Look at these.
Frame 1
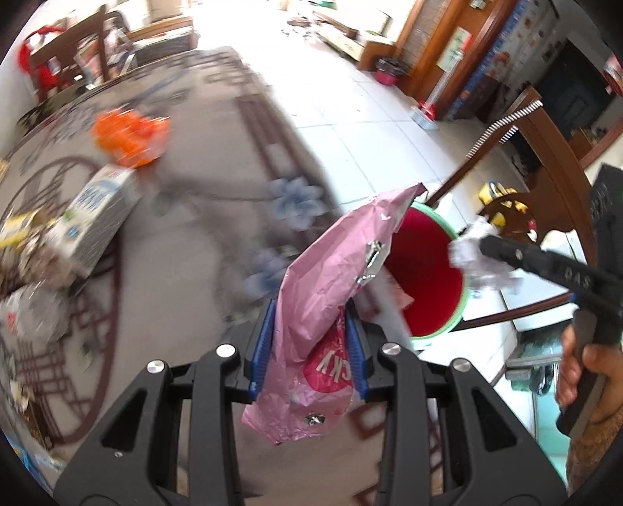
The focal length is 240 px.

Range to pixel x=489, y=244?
15.4 cm.
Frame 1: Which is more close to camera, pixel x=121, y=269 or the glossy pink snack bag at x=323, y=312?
The glossy pink snack bag at x=323, y=312.
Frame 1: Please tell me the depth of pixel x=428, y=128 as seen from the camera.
167.0 cm.
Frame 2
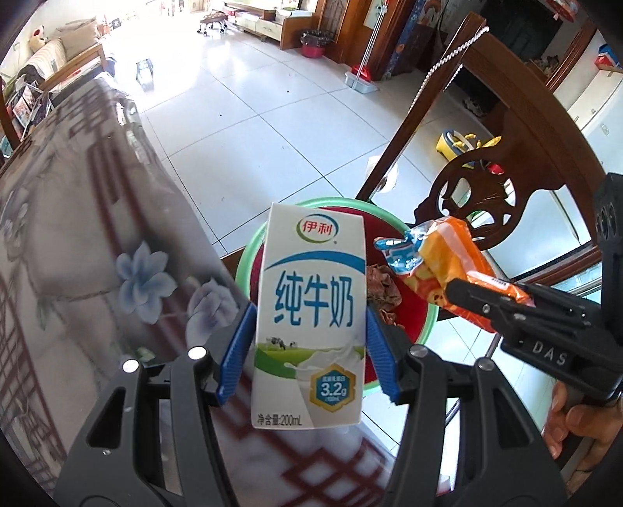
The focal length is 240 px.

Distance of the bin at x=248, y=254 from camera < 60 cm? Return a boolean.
True
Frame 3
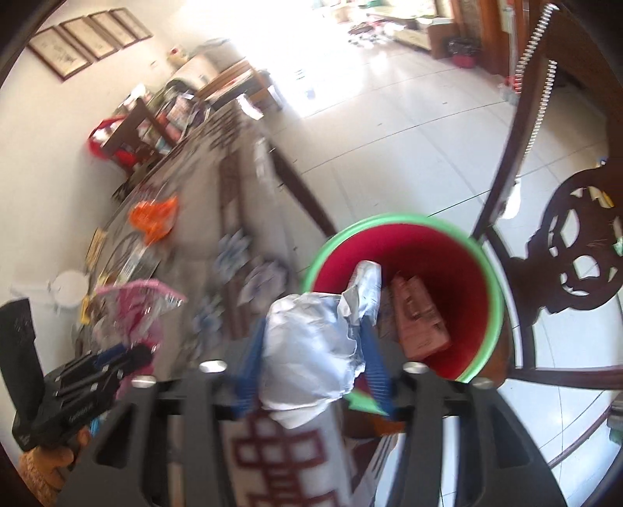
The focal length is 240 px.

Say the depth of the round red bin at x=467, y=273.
26.9 cm.
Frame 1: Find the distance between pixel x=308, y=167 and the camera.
27.3 cm.
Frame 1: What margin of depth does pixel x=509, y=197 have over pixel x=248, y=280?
16.5 cm.
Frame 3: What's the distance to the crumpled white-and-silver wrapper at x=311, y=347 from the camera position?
10.7 cm.
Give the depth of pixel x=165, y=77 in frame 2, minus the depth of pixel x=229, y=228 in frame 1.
114.4 cm.
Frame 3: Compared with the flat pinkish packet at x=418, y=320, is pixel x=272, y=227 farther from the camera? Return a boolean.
False
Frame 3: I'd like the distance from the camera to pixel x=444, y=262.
31.6 cm.
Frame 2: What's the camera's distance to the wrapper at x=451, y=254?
15.3 cm.
